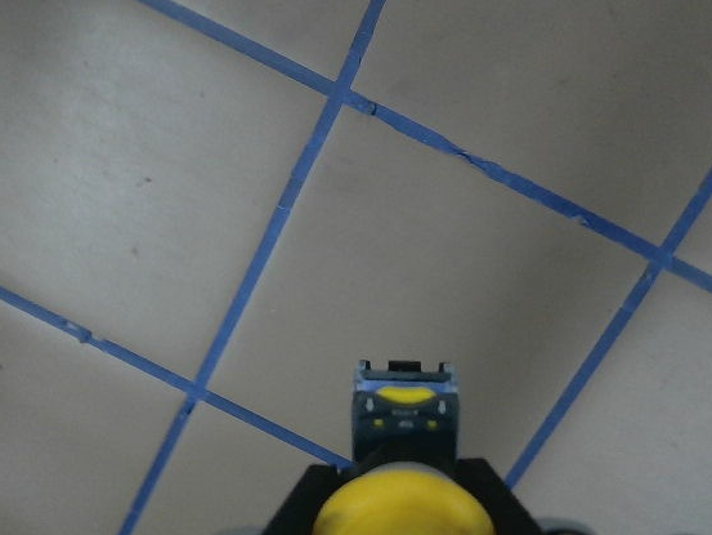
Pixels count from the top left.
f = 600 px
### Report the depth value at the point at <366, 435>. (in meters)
0.163

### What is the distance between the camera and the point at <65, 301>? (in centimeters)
44.4

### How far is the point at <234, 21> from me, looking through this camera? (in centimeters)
38.9

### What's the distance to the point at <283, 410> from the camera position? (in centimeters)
44.8

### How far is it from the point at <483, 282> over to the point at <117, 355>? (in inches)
10.9

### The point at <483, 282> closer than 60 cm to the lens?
Yes

